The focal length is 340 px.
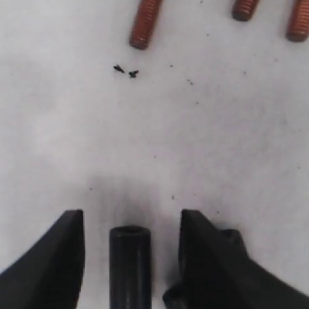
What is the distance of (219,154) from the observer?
6.10 inches

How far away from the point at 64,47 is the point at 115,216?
0.268 ft

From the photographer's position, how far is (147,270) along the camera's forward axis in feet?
0.468

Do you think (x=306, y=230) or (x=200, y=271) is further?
(x=306, y=230)

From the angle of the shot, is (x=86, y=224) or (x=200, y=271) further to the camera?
(x=86, y=224)

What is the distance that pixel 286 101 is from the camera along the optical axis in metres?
0.155

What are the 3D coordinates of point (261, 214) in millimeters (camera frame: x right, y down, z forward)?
(47, 26, 155)

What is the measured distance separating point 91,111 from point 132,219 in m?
0.052

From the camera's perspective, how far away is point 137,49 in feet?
0.509

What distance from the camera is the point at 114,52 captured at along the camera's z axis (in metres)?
0.155

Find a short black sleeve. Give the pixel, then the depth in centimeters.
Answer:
(131, 272), 13.9 centimeters

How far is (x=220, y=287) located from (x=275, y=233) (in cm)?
8.6

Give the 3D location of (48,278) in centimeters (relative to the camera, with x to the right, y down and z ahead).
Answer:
(-2.3, 2.7, 7.5)

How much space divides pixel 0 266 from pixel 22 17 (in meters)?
0.116

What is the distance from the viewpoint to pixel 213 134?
15.5 centimetres

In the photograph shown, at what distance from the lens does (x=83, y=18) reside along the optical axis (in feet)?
0.510

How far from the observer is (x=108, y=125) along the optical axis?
6.09 inches
